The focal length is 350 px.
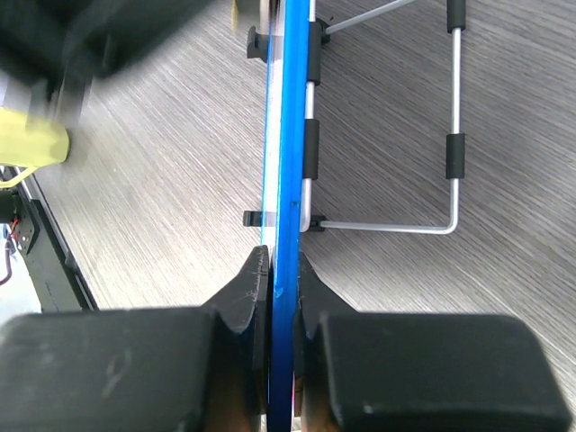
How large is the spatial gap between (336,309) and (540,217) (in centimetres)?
17.5

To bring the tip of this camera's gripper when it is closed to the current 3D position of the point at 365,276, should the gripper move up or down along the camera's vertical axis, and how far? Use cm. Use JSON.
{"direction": "down", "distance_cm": 2.7}

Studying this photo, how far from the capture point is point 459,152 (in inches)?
8.62

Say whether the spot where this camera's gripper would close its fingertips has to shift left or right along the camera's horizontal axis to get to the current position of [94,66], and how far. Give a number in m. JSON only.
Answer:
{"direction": "left", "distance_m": 0.072}

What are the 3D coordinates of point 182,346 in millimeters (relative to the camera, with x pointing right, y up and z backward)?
(-12, -14, -38)

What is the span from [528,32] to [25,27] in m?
0.246

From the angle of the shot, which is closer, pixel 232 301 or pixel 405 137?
pixel 232 301

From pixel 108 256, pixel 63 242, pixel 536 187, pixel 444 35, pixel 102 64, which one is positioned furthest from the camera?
pixel 63 242

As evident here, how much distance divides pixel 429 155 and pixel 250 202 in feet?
0.531

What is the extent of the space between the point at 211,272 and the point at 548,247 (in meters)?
0.279

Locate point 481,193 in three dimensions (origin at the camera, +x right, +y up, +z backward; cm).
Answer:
(11.9, 1.3, -21.6)

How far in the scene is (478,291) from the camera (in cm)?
21.7

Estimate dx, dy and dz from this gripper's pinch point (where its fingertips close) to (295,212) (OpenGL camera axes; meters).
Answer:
(0.004, 0.019, 0.060)

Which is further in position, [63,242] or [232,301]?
[63,242]

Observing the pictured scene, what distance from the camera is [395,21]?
248 millimetres

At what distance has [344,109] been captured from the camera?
27.2cm

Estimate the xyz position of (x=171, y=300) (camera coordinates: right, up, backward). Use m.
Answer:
(-0.133, -0.095, -0.395)

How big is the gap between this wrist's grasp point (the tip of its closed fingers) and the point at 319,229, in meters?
0.132

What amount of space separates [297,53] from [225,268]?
0.912ft

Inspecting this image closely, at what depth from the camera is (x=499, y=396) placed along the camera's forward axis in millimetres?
30

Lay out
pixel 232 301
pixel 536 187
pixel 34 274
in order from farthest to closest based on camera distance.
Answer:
pixel 34 274 → pixel 536 187 → pixel 232 301

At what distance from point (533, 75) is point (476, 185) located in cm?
6.9

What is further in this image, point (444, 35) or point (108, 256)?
point (108, 256)

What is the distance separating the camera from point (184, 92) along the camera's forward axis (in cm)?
38.5

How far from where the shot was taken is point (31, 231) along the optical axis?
617mm

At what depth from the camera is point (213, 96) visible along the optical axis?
0.358 meters

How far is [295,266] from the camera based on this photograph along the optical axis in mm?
89
